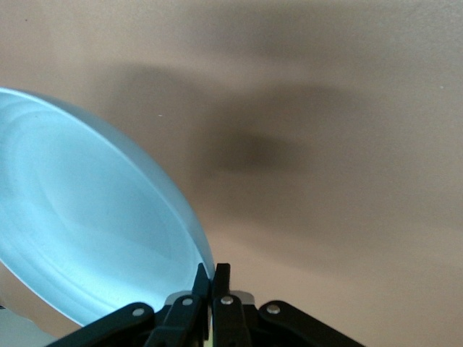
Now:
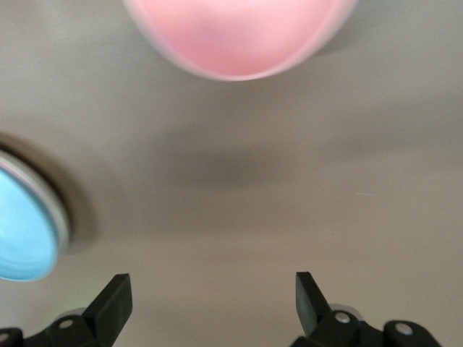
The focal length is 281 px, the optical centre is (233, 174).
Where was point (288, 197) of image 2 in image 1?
[108, 101]
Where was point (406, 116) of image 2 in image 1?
[187, 39]
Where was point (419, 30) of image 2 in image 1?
out of view
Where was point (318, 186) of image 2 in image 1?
[129, 95]
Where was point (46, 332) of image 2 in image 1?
on the gripper
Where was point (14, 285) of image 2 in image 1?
out of view
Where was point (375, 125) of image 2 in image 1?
[166, 42]
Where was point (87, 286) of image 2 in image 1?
out of view
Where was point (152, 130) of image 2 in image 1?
out of view
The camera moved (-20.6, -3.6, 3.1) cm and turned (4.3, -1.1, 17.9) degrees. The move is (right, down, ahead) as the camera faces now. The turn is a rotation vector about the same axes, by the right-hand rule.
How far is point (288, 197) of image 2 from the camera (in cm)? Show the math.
Same point in image 1: (108, 101)
Lens distortion: small
Without the rotation = (108, 101) rotated by (-4.3, 1.1, -17.9) degrees = (103, 163)
Disparity in x = 103 - 288 = -185 px
Pixels from centre = 103 - 233 = -130 px
Depth = (focal length * move right - pixels from centre * move ahead) / disparity = (281 * (-20.6) - (-130) * 3.1) / (-185) = (-5788.6 - (-403)) / (-185) = -5385.6 / (-185) = 29.1 cm
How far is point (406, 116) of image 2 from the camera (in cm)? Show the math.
Same point in image 1: (187, 39)
Lens distortion: small
Without the rotation = (187, 39) rotated by (-4.3, 1.1, -17.9) degrees = (159, 83)
Disparity in x = 159 - 406 = -247 px
Pixels from centre = 159 - 233 = -74 px
Depth = (focal length * move right - pixels from centre * move ahead) / disparity = (281 * (-20.6) - (-74) * 3.1) / (-247) = (-5788.6 - (-229.4)) / (-247) = -5559.2 / (-247) = 22.5 cm
